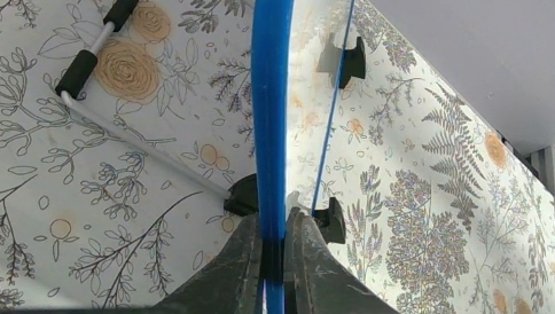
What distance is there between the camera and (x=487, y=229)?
457mm

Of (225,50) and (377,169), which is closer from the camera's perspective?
(225,50)

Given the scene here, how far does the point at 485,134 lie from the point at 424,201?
0.170 metres

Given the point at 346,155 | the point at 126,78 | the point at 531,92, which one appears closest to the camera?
the point at 126,78

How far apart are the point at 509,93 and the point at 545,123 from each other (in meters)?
0.073

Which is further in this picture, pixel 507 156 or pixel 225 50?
pixel 507 156

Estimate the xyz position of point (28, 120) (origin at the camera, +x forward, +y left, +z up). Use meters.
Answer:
(0.230, 0.115, 0.017)

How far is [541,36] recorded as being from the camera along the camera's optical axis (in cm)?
52.1

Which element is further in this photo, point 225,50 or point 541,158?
point 541,158

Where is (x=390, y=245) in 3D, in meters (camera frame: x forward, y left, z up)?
(0.360, -0.083, -0.065)

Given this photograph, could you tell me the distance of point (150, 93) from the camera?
0.909 ft

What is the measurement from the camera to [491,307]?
0.413 meters

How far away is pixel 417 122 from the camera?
1.472ft

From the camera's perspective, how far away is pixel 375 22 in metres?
0.468

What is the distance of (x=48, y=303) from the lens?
207mm

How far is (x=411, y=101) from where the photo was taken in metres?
0.455

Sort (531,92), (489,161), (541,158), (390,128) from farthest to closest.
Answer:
(541,158)
(531,92)
(489,161)
(390,128)

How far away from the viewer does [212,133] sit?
29.4cm

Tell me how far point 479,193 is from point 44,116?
1.286 ft

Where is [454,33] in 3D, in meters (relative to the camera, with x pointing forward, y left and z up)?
(0.533, -0.193, 0.134)

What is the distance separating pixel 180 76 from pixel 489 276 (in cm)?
31.9

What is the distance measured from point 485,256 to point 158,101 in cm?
32.4

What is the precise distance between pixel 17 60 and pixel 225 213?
0.130 meters
